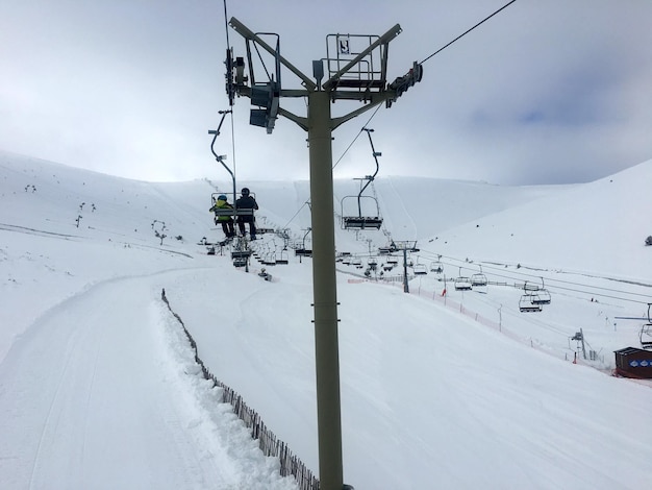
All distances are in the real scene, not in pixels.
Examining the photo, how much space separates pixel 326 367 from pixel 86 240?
63790mm

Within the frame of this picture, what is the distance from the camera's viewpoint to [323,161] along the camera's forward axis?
505 cm

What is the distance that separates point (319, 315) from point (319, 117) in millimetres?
2437

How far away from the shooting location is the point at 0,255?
31766 millimetres

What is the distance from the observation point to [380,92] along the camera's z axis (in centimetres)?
533

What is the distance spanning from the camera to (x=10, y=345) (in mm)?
14055

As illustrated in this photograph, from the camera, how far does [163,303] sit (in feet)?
82.1

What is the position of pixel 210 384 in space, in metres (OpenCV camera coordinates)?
(-3.13, 3.78, 11.16)

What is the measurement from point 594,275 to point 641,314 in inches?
602

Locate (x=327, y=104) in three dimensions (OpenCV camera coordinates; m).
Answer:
(0.02, -1.75, 5.14)

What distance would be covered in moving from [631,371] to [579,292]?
24.3 meters

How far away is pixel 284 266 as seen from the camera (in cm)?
7606

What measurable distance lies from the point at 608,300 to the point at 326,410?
159 ft

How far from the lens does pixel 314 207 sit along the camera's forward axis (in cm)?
515

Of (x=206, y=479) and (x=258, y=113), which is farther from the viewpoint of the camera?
(x=206, y=479)

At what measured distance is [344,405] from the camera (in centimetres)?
1589

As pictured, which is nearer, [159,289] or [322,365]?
[322,365]

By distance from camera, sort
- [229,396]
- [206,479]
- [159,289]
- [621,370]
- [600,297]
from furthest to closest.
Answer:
1. [600,297]
2. [159,289]
3. [621,370]
4. [229,396]
5. [206,479]

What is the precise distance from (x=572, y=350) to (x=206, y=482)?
30.4 meters

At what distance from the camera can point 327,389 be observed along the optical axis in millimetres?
4969

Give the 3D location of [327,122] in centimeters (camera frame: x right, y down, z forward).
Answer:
(2, -151, 508)

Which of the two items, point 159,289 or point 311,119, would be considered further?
point 159,289

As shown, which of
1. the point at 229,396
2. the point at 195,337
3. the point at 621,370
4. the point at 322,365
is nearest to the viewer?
the point at 322,365
